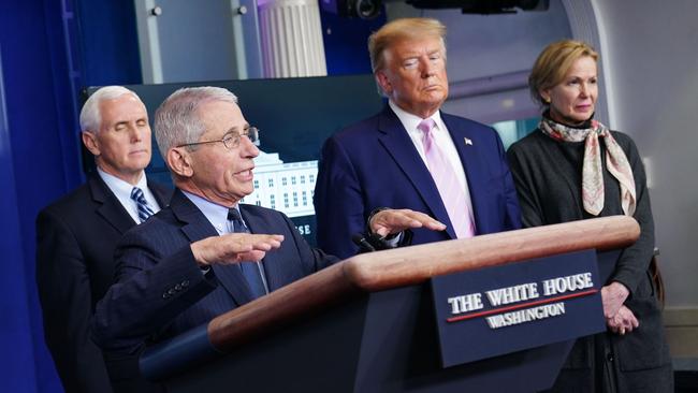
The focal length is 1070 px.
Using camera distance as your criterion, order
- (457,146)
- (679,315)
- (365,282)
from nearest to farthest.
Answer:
1. (365,282)
2. (457,146)
3. (679,315)

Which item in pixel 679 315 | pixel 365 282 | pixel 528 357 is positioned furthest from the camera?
pixel 679 315

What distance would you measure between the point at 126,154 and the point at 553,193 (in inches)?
50.5

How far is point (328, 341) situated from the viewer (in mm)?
1336

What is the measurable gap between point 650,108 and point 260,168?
3961mm

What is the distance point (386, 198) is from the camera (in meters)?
2.64

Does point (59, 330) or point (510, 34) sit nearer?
point (59, 330)

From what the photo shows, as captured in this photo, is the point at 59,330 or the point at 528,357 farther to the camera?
the point at 59,330

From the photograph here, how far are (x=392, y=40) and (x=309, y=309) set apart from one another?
1502 mm

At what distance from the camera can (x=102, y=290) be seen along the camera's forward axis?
9.91 ft

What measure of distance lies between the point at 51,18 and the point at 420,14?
4.52 metres

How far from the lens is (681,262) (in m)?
7.35

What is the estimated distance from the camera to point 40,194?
4.54 m

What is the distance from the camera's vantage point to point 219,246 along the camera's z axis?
1.58m

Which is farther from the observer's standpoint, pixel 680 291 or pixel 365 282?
pixel 680 291

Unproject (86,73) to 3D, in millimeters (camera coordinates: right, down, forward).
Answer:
(-1204, -564, 4922)

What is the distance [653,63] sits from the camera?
7.43m

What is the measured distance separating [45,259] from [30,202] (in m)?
1.52

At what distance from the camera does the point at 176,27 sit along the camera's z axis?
5457mm

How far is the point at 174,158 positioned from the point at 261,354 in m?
0.69

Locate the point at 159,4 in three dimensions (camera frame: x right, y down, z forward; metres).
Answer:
(-0.95, -0.96, 5.38)

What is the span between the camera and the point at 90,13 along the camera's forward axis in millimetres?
5109

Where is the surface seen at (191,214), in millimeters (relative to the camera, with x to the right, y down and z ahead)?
(-285, 32, 1948)
